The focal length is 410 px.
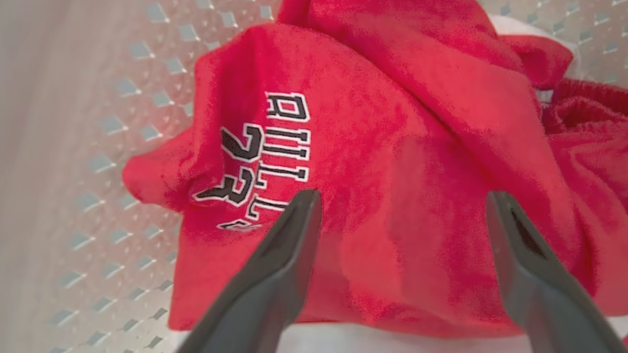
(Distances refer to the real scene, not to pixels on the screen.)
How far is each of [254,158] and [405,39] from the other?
72mm

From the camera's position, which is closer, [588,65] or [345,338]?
[345,338]

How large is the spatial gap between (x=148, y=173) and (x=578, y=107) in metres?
0.176

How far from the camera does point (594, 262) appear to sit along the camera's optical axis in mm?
111

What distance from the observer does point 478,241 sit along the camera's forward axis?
0.127 meters

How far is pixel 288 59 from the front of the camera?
0.530 ft

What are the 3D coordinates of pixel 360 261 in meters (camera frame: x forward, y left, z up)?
(0.135, -0.016, -0.028)

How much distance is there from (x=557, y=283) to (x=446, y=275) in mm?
58

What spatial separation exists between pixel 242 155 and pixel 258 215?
24 millimetres

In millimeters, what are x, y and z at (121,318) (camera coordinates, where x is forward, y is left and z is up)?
(157, 67, -50)

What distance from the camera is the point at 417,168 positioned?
0.445 feet

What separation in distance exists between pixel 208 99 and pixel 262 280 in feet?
0.280

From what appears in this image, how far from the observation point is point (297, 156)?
0.515 ft

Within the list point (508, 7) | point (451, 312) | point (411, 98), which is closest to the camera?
point (451, 312)

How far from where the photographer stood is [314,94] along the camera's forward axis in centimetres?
15.8

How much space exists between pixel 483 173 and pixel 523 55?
0.069 meters

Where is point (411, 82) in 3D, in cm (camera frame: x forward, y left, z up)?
(14.7, -3.6, 3.4)

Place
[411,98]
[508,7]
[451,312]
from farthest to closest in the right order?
[508,7] → [411,98] → [451,312]

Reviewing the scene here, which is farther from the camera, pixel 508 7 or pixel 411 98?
pixel 508 7

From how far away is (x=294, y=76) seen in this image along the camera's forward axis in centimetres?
16.1

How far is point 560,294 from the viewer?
6.8 centimetres

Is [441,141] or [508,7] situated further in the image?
[508,7]

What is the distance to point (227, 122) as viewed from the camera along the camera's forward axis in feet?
0.521
